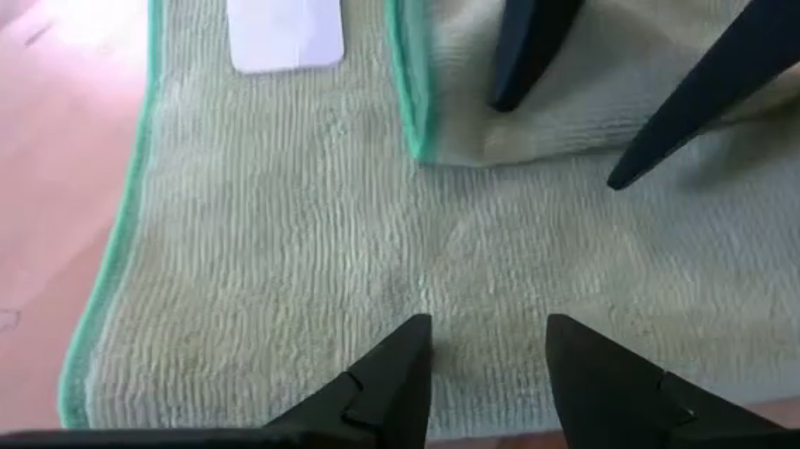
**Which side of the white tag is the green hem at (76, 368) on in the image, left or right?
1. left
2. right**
1

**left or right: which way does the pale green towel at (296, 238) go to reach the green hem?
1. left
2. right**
1

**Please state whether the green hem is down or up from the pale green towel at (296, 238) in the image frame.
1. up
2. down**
2

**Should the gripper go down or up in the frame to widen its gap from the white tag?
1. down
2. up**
1

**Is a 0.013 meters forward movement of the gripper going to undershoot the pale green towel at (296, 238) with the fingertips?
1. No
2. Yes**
2

